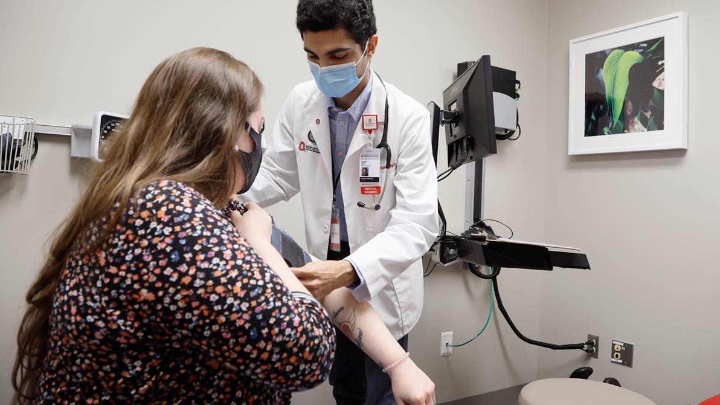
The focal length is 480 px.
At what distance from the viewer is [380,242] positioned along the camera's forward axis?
1.21 m

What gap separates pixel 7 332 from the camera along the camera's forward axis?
1.58 metres

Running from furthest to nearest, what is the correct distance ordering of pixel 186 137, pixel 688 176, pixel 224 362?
pixel 688 176
pixel 186 137
pixel 224 362

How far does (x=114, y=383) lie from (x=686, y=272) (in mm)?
2395

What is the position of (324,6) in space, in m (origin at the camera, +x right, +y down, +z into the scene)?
(-0.09, -0.52, 1.27)

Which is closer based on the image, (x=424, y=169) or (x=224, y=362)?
(x=224, y=362)

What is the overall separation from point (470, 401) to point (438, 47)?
74.1 inches

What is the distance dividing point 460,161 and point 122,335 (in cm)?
148

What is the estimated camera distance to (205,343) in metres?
0.63

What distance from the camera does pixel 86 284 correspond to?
654mm

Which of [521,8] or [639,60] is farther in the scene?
[521,8]

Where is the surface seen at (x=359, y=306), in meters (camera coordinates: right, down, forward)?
(0.00, 0.25, 1.13)

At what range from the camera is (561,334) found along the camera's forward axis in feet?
8.87

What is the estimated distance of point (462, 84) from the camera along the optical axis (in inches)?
71.8

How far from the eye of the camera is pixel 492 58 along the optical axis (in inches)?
105

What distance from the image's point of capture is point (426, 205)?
1318 mm

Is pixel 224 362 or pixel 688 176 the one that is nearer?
pixel 224 362

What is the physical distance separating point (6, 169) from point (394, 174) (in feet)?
3.91

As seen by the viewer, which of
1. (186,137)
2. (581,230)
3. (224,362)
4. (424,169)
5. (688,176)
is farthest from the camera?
(581,230)

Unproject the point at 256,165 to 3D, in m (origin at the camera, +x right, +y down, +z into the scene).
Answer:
(-0.20, -0.07, 0.92)

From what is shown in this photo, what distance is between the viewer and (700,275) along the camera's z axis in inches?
84.8

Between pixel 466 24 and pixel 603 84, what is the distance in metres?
0.78

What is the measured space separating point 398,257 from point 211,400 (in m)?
0.61
